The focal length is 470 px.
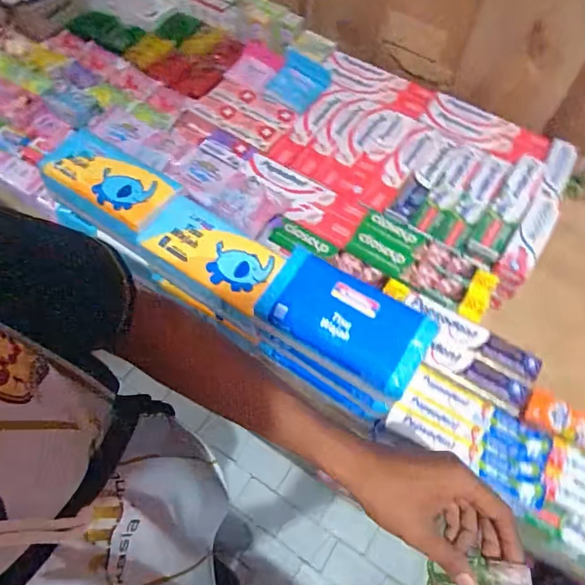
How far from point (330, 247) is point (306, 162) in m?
0.172

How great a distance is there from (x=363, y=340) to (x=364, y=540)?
0.977 metres

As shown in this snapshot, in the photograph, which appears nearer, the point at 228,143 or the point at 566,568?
the point at 566,568

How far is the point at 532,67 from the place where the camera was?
83.0 centimetres

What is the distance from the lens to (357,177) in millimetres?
787

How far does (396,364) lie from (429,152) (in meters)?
0.471

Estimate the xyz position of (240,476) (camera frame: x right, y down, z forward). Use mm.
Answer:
(-149, 532, 1356)

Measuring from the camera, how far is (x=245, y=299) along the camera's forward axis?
1.852 ft

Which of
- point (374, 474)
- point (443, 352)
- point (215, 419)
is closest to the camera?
point (374, 474)

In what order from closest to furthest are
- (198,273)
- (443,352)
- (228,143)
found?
(198,273), (443,352), (228,143)

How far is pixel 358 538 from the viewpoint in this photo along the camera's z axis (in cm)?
126.3

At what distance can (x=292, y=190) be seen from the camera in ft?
2.529

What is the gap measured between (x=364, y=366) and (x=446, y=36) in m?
0.715

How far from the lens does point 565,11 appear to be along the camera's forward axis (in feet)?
2.495

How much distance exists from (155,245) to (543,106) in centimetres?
73.1

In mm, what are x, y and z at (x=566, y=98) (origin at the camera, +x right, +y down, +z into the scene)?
(477, -338, 818)

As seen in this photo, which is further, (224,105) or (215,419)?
(215,419)

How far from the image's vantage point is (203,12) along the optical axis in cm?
100.1

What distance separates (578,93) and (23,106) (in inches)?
38.38

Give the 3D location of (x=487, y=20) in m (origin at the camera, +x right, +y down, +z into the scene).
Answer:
(0.346, -0.482, 0.832)

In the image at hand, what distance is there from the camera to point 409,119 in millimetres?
858

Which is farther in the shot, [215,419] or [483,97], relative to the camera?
[215,419]

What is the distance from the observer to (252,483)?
1351mm
